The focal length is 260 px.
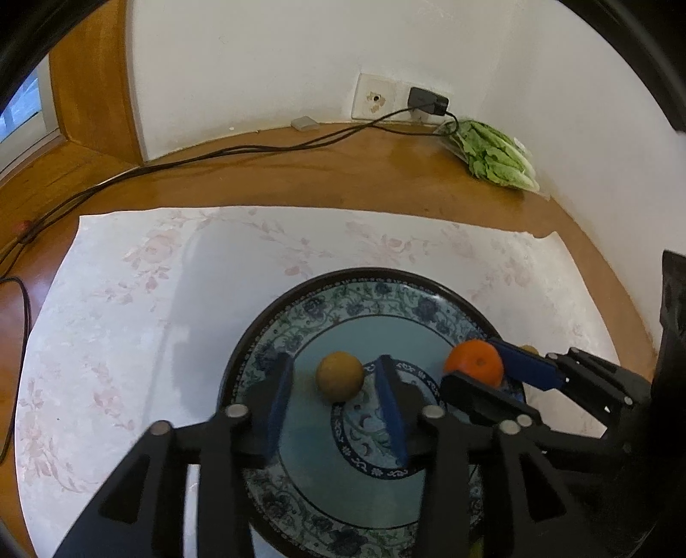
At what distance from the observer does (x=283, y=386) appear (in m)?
0.097

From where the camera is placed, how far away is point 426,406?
7.9 cm

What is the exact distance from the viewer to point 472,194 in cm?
30.8

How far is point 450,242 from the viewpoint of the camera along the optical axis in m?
0.225

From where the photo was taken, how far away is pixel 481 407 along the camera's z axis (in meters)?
0.096

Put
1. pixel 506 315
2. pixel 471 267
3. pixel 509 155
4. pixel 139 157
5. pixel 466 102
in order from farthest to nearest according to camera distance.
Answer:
pixel 466 102 > pixel 509 155 > pixel 139 157 > pixel 471 267 > pixel 506 315

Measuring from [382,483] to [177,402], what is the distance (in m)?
0.113

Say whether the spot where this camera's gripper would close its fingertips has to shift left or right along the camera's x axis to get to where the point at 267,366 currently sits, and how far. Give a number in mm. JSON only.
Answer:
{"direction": "left", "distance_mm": 32}

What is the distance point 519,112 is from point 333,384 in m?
0.719

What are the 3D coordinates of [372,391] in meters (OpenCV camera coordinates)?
(0.021, 0.052, 0.132)

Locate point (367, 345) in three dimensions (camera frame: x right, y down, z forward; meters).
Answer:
(0.020, 0.029, 0.146)

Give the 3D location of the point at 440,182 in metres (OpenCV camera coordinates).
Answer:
(0.142, -0.145, 0.304)

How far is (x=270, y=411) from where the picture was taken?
8.1 cm

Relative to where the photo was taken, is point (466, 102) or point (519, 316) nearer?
point (519, 316)

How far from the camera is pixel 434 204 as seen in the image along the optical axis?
267 mm

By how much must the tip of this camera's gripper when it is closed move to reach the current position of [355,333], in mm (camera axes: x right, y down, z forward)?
(13, -12, 18)

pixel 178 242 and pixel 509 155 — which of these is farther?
pixel 509 155

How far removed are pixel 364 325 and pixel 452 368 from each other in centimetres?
5.6

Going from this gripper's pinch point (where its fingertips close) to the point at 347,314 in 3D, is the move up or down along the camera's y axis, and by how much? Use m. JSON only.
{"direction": "up", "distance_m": 0.022}

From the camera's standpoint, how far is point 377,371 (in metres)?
0.115

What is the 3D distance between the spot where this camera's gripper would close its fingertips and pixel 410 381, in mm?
48

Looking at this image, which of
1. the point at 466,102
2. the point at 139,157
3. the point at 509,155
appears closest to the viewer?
the point at 139,157

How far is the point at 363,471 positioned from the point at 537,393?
0.150 m

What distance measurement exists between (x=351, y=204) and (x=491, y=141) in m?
0.322

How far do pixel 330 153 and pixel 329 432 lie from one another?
0.997 feet

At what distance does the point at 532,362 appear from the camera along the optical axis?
0.115 m

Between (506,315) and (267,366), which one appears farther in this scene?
(506,315)
